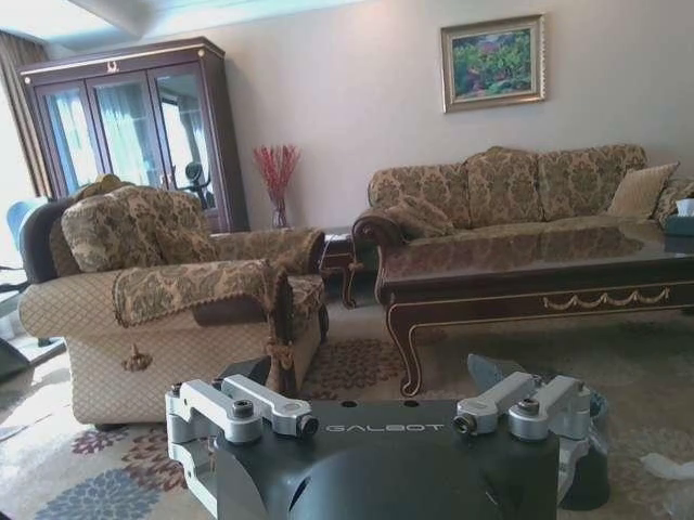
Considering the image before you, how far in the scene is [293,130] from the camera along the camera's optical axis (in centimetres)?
363.3

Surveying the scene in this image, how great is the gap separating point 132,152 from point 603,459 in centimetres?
367.3

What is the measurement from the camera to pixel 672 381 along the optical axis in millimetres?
1660

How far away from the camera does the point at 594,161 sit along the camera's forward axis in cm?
313.6

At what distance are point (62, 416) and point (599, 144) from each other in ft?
13.045

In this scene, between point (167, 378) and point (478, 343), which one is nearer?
point (167, 378)

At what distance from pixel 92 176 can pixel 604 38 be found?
4157 mm

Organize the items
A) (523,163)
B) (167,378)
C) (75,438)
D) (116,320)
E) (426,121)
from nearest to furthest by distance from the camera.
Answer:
(116,320), (167,378), (75,438), (523,163), (426,121)

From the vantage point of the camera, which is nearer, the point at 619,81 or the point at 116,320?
the point at 116,320

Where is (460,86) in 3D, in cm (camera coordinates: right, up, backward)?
(89.3, 144.5, -341.8)

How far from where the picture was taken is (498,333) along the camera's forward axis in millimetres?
2351

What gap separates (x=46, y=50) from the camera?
12.024ft

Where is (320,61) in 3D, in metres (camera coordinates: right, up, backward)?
(-0.236, 1.681, -3.493)

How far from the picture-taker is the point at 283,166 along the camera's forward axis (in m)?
3.605

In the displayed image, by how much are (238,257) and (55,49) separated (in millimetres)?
3042

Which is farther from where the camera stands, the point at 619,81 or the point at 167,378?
the point at 619,81

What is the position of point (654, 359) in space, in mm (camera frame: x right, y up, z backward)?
(1332, -408, -1849)

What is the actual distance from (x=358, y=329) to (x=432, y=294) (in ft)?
3.323

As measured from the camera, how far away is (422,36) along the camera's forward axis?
3373mm

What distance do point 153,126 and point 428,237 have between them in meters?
2.307

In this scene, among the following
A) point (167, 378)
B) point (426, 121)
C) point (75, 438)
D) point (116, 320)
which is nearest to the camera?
point (116, 320)

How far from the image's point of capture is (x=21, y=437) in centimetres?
178.9

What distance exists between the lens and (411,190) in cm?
330.9
